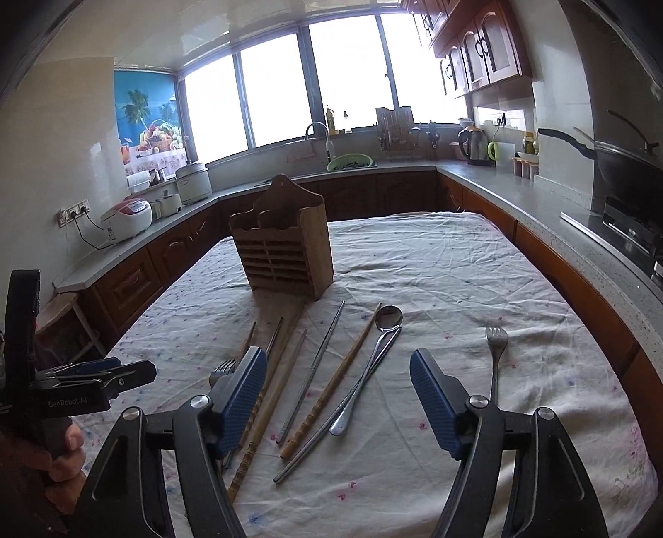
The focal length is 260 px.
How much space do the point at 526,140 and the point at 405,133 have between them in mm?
862

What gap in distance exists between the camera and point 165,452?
6.96 inches

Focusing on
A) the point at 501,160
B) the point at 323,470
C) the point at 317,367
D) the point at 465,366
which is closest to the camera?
the point at 323,470

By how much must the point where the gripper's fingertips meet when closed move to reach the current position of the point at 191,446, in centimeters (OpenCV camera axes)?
(-4.2, 0.9, -7.7)

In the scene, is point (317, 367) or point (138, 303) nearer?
point (317, 367)

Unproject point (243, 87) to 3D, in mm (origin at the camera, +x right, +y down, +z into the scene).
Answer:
(-862, -1819, 1726)

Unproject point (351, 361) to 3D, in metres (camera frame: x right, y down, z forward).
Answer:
(0.016, 0.085, 0.272)

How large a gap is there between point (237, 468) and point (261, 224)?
12.33 inches

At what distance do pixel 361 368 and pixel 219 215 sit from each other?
1.68 metres

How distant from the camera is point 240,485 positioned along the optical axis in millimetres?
155

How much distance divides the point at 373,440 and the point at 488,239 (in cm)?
47.1

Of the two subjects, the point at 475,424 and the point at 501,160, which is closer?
the point at 475,424

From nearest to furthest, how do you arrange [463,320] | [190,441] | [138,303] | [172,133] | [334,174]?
[190,441] < [463,320] < [138,303] < [334,174] < [172,133]

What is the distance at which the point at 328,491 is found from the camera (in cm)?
15.0

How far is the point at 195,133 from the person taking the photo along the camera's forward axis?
6.517 feet

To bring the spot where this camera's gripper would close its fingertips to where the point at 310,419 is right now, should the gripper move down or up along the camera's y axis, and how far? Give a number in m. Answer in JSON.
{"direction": "down", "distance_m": 0.088}

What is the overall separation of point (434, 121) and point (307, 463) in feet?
7.51

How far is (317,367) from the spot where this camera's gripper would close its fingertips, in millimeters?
155

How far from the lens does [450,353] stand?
0.831ft

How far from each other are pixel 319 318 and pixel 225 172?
7.415ft

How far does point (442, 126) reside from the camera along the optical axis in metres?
1.53

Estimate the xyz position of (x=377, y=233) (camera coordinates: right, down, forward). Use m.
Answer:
(0.095, -0.118, 0.582)

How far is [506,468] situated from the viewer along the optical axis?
0.419 feet

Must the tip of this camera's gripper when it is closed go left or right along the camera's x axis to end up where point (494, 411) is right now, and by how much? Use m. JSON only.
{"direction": "right", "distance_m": 0.050}

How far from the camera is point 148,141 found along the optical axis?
4.858ft

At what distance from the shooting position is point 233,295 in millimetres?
440

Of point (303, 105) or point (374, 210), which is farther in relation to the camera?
point (303, 105)
